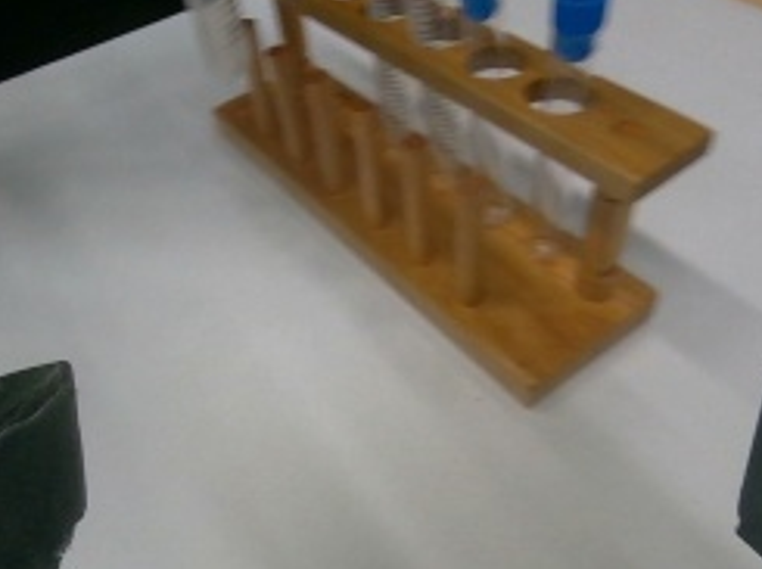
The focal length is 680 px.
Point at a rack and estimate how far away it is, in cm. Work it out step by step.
Position in the image: (533, 309)
Opposite edges: (388, 278), (499, 38)
Span in the image = sqrt((499 - 388)^2 + (278 - 38)^2) = 264 px
Actual span ≈ 9.8 cm
Depth = focal length * actual span / span in the image = 680 * 9.8 / 264 = 25.2 cm
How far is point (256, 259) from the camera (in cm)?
31.4
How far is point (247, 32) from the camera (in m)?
0.304
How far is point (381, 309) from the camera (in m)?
0.286
